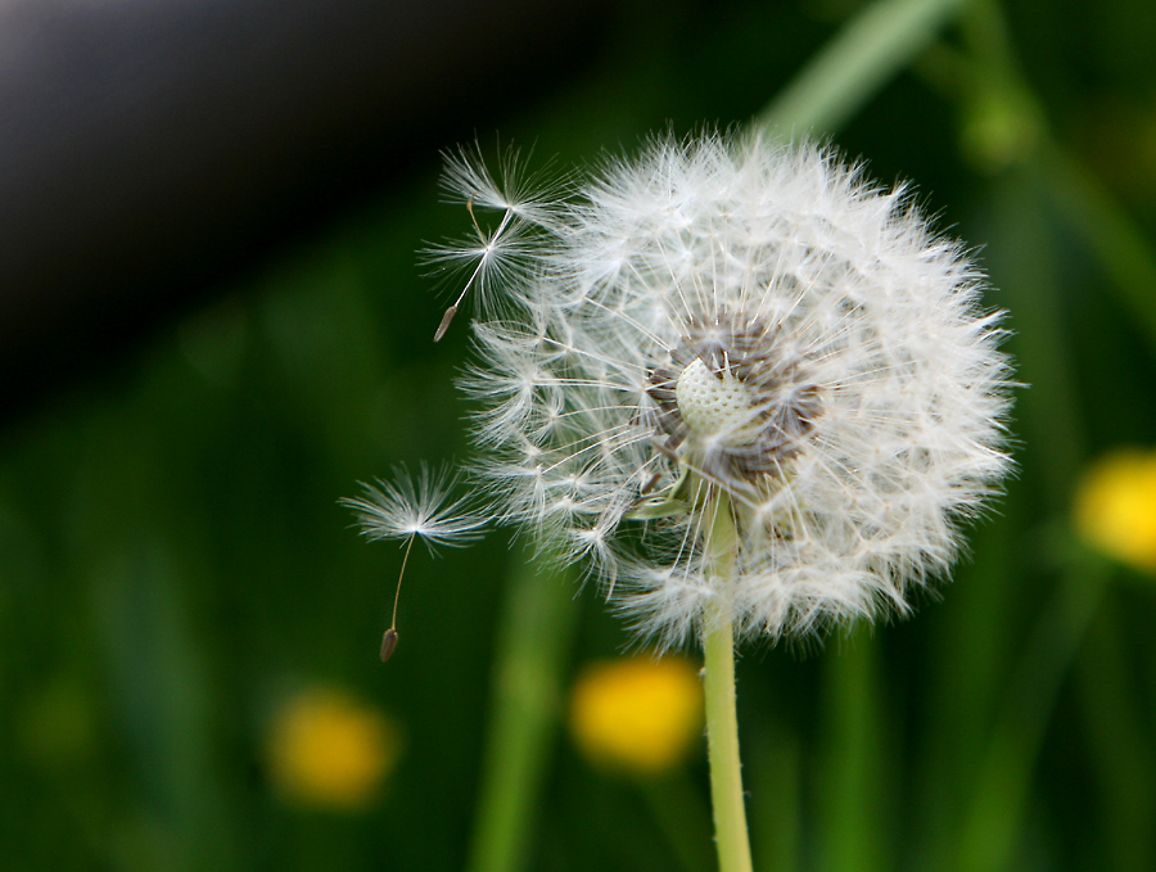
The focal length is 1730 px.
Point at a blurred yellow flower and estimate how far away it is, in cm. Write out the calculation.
Position in the image: (637, 713)
Opposite edges: (570, 723), (701, 703)
Apparent span = sqrt((701 - 570)^2 + (723 - 703)^2) = 133 px
True span: about 2.2 cm
Depth = focal length * true span / apparent span = 1730 * 2.2 / 133 = 28.6 cm
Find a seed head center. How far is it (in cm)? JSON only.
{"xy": [713, 401], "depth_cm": 13.7}
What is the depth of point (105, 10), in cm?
17.4
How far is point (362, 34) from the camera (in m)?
0.193
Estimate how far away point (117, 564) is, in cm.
34.4
